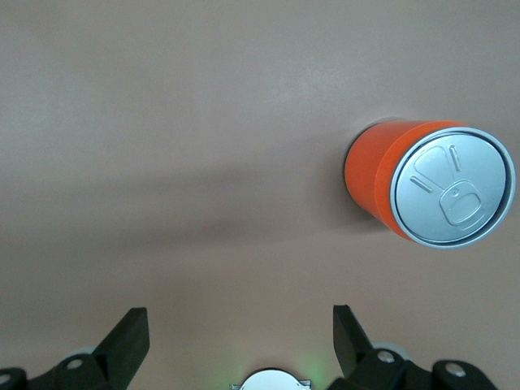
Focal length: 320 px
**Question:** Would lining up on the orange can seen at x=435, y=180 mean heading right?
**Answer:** yep

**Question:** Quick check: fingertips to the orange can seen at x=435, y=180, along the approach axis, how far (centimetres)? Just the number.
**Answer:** 24.2

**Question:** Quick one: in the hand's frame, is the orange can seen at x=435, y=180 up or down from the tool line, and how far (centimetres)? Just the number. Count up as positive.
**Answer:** 5.2

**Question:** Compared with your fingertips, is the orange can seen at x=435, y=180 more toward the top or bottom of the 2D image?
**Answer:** top

